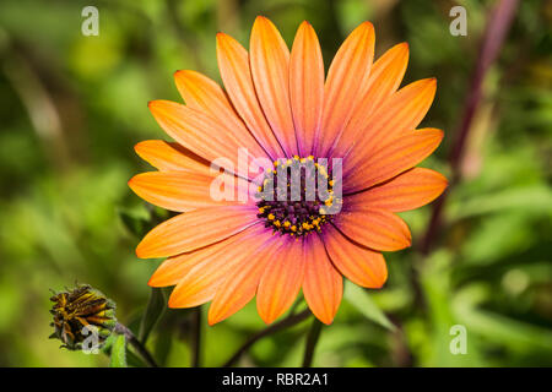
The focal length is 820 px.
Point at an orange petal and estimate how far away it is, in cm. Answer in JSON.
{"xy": [272, 80], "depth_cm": 16.4}
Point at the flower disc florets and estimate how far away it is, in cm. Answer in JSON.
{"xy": [297, 196], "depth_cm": 19.0}
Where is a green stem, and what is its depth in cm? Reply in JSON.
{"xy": [268, 332], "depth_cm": 16.5}
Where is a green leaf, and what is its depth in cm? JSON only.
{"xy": [151, 314], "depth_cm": 16.4}
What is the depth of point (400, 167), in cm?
15.3
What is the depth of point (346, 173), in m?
0.17
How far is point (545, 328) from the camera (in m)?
0.23
